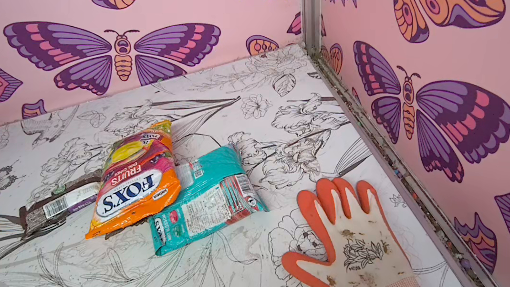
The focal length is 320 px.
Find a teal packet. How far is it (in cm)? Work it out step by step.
Pixel: (219, 199)
Edge pixels: (150, 218), (247, 177)
Apparent size = √((247 - 150)² + (218 - 177)²) = 105 px
True size ≈ 13.9 cm
Distance from the camera = focal length · true size / apparent size = 320 · 13.9 / 105 = 42.4 cm
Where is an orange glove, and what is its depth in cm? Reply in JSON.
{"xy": [365, 276], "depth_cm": 35.4}
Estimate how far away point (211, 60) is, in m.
0.723
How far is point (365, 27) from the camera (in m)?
0.529
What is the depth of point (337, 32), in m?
0.644
